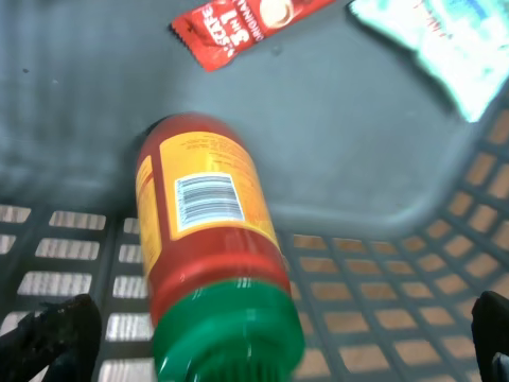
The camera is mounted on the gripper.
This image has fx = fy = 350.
Suppose the picture is spun 180°: on which side of the pale green pack @ (x=467, y=36) does the green-lidded jar @ (x=228, y=339) land, left or right?
right

Which way in the image should the green-lidded jar @ (x=228, y=339) be dragged so it ends up nearer the pale green pack @ (x=467, y=36), right or left?
right

